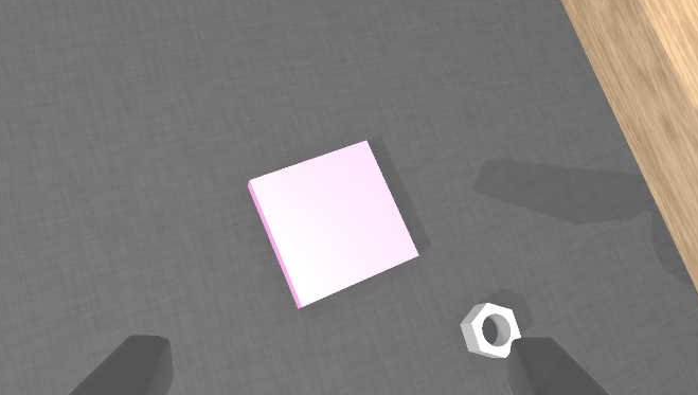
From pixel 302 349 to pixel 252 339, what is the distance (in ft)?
0.063

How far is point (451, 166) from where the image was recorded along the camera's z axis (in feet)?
0.824

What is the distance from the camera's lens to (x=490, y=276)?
0.242 metres

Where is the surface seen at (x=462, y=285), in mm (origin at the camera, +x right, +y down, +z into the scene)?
(48, 37, 237)

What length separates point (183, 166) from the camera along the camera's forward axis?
21.7cm

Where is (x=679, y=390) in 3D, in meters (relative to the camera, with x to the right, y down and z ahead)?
(0.147, 0.086, 0.253)

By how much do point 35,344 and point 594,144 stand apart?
0.254 metres

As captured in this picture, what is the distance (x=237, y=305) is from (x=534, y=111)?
0.167 meters

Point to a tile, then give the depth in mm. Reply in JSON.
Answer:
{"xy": [332, 221], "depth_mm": 220}

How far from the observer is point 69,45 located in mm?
218

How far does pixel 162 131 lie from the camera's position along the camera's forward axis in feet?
0.718

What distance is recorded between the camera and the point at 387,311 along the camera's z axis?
225 mm

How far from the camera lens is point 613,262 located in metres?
0.262

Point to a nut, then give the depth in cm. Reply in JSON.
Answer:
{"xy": [502, 326], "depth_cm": 23.2}

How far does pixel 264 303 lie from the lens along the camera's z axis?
0.212 m

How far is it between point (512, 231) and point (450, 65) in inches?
3.26
